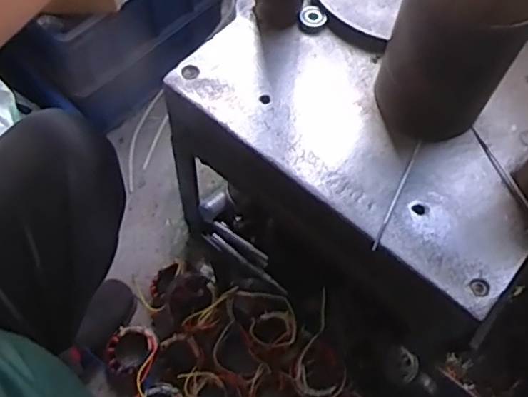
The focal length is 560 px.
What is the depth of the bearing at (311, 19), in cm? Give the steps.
Opposite edges: (312, 5), (312, 34)
Actual size ≈ 3.9 cm
Size in the image = 34 − 5 = 29 px
Distance from the camera = focal length × actual size / size in the image = 560 × 3.9 / 29 = 75.3 cm
